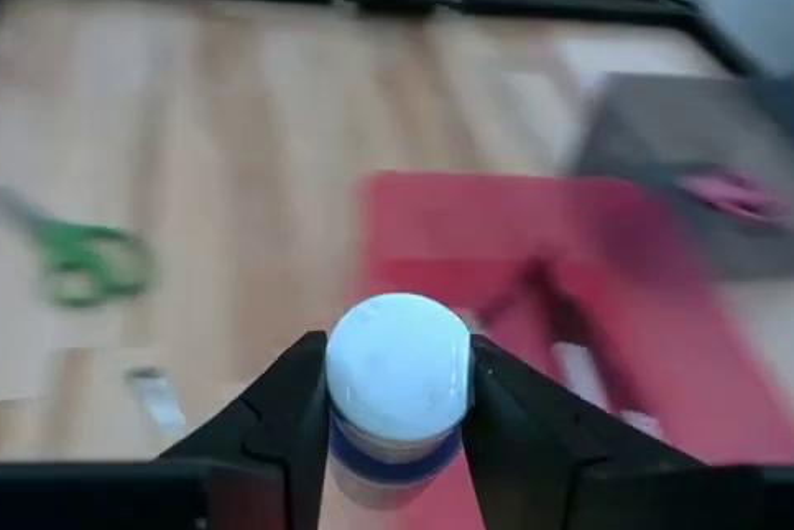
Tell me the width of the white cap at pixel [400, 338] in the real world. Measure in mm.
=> 24 mm
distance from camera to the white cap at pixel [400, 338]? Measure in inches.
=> 3.6 in
